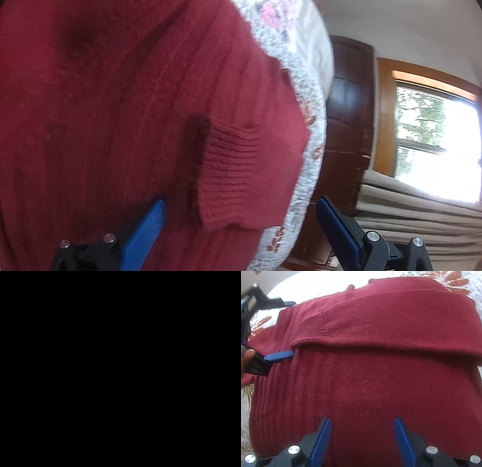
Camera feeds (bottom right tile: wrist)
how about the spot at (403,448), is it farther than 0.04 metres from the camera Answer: Yes.
